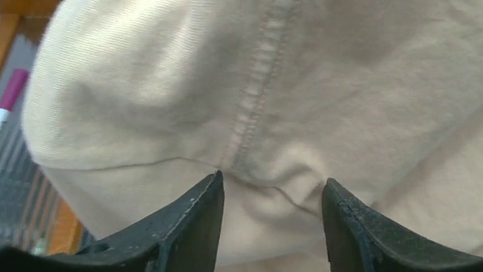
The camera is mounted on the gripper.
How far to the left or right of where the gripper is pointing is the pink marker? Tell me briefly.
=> 23.6 cm left, more or less.
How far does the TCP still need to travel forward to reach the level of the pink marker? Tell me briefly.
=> 16.9 cm forward.
